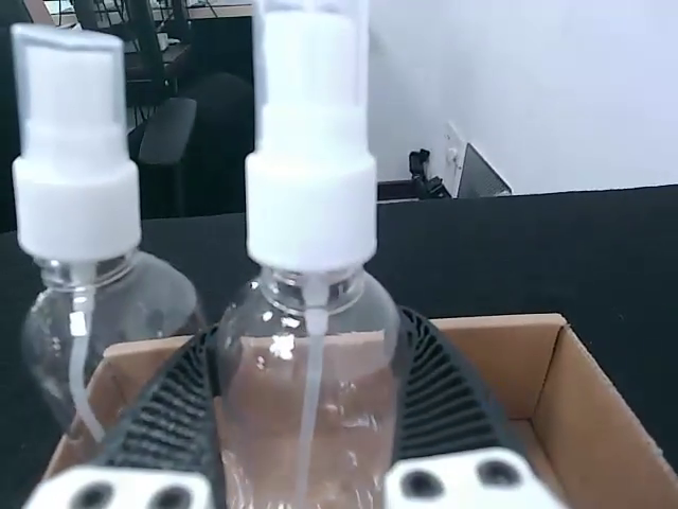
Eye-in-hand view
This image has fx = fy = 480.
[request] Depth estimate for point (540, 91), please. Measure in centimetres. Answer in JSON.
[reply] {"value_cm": 86.6}
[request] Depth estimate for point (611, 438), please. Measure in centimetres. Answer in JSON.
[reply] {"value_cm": 13.7}
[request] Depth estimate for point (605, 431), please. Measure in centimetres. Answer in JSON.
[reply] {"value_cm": 14.0}
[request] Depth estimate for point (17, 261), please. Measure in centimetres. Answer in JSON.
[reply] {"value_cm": 27.3}
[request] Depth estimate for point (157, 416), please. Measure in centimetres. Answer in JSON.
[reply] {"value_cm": 9.1}
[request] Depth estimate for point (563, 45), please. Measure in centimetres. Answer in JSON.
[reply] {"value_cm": 78.3}
